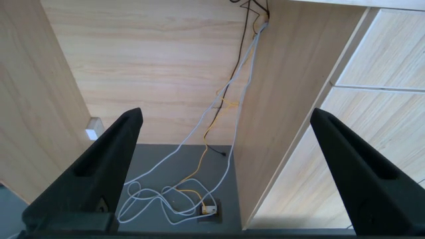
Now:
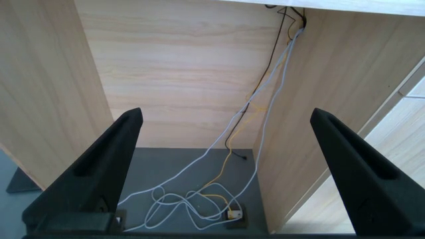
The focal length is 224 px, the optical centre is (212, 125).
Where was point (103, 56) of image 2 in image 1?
[73, 51]
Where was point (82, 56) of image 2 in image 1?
[48, 50]
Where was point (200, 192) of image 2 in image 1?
[176, 187]
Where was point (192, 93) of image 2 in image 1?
[166, 88]
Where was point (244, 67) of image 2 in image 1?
[215, 62]
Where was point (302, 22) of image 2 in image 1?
[266, 16]
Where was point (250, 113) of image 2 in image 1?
[224, 108]
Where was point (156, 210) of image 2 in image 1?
[131, 204]
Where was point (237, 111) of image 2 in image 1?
[209, 106]
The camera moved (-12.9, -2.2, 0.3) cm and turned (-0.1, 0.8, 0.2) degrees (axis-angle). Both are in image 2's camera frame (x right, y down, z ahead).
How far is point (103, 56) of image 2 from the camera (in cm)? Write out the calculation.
Match in image 1: (73, 51)
Lens distortion: small
Corrected for the turn = (73, 51) rotated by (0.1, -0.8, -0.2) degrees = (68, 50)
Parallax in x = 68 - 103 = -35 px
Pixels from centre = 68 - 212 = -144 px
Depth = (focal length · move right - pixels from centre · move ahead) / parallax = (224 · (-12.9) - (-144) · 0.3) / (-35) = (-2889.6 - (-43.2)) / (-35) = -2846.4 / (-35) = 81.3 cm
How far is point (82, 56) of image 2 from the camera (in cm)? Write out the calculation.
Match in image 1: (48, 50)
Lens distortion: small
Corrected for the turn = (48, 50) rotated by (0.1, -0.8, -0.2) degrees = (43, 49)
Parallax in x = 43 - 82 = -39 px
Pixels from centre = 43 - 212 = -169 px
Depth = (focal length · move right - pixels from centre · move ahead) / parallax = (224 · (-12.9) - (-169) · 0.3) / (-39) = (-2889.6 - (-50.7)) / (-39) = -2838.9 / (-39) = 72.8 cm
